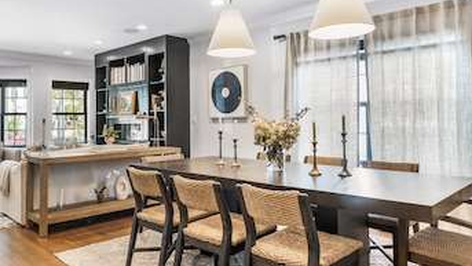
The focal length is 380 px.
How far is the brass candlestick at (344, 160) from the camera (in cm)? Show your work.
Endpoints: (341, 132), (346, 177)
Real span ~ 30.8 cm
Span in pixels = sqrt((346 - 341)**2 + (177 - 132)**2) = 45 px
Depth = focal length * real span / span in pixels = 380 * 30.8 / 45 = 260.1 cm
